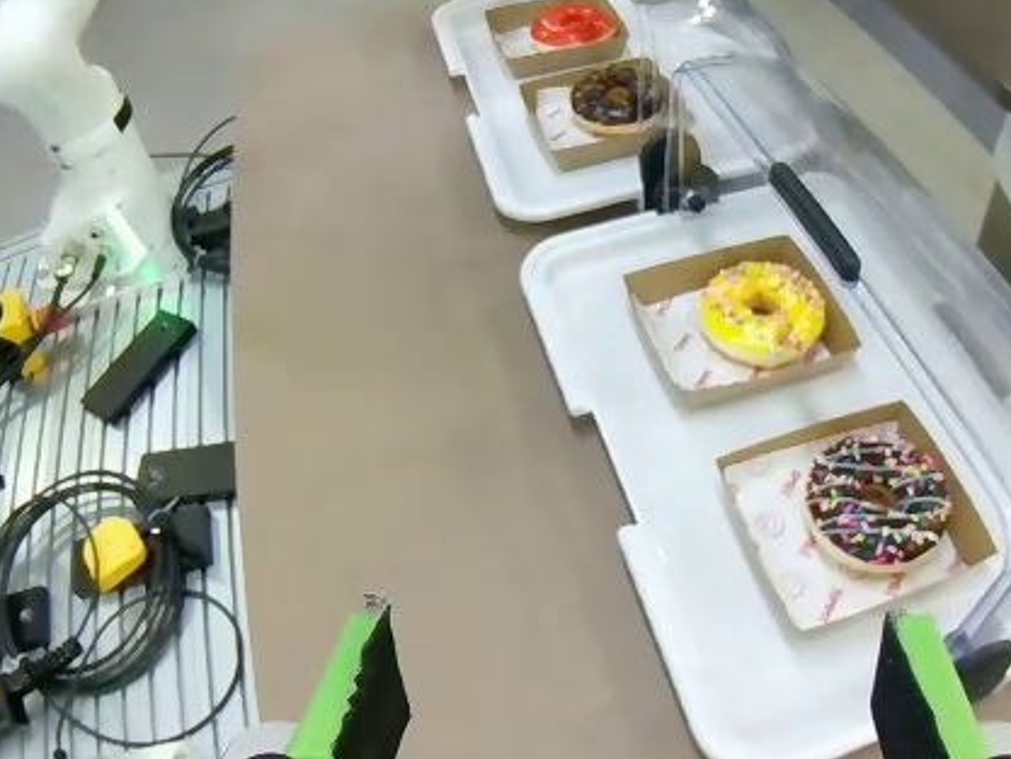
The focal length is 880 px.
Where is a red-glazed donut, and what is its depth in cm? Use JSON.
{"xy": [570, 25], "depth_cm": 93.2}
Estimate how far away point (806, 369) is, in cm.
61.4
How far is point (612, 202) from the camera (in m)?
0.749
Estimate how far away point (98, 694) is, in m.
0.660
